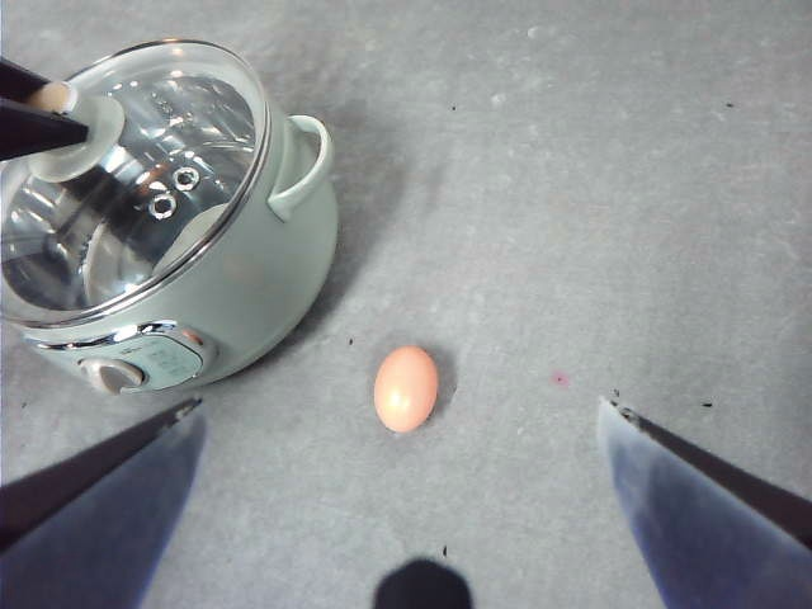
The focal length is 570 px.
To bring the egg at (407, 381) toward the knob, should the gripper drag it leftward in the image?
Yes
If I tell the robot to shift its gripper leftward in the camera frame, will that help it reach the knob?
Yes
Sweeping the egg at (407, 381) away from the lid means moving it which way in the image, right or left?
Right
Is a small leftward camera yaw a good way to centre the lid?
Yes
